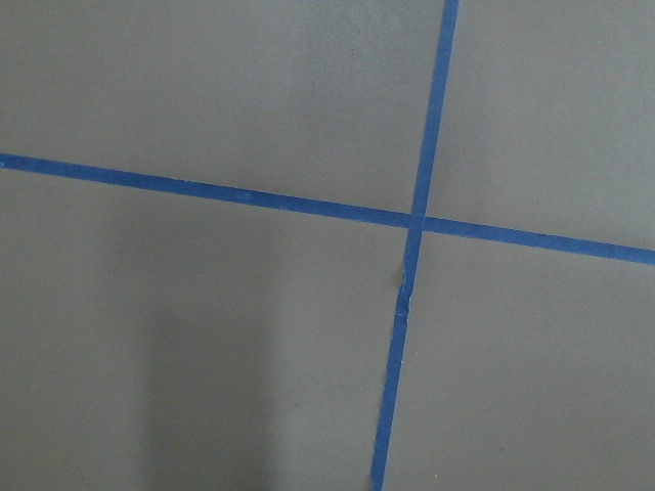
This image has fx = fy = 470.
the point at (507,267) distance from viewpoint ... 33.1 centimeters
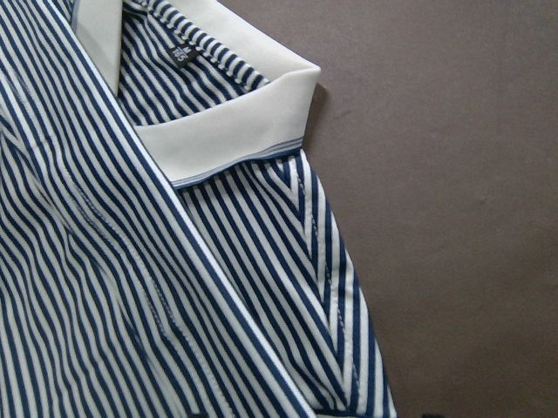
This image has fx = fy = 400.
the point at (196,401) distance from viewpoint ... 17.2 centimeters
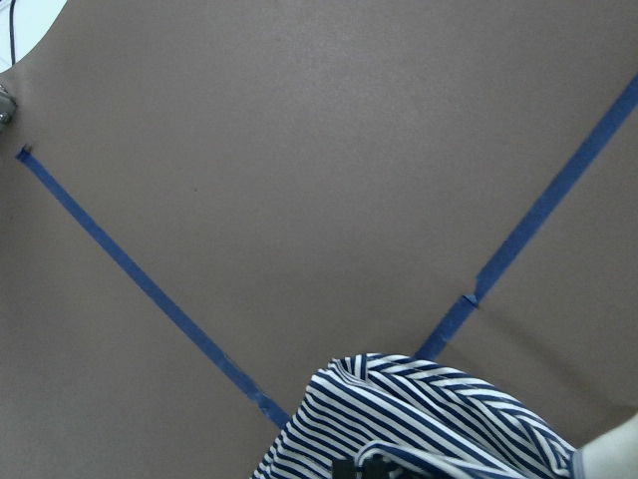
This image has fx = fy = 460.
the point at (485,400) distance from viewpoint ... 23.3 centimeters
